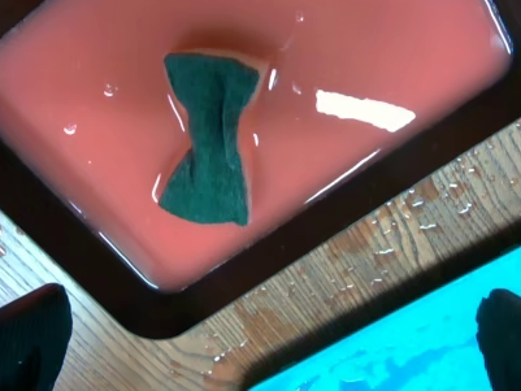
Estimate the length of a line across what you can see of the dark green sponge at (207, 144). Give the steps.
Physical size ≈ 8.8 cm
Endpoints: (203, 223), (213, 57)
Apparent size = √((213 − 203)² + (223 − 57)²) = 166 px
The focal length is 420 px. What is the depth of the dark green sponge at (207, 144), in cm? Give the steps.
Distance = focal length × physical size ÷ apparent size = 420 × 8.8 ÷ 166 = 22.3 cm
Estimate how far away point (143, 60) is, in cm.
22.1
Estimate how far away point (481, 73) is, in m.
0.231
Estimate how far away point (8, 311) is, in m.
0.077
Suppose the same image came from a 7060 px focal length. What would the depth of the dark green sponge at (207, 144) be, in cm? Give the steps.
Distance = focal length × physical size ÷ apparent size = 7060 × 8.8 ÷ 166 = 374.3 cm
